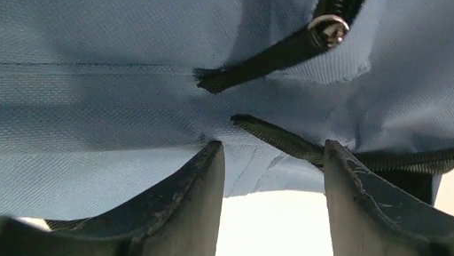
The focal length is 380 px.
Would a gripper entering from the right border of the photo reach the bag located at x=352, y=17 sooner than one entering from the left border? yes
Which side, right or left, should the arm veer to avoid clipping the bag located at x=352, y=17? left
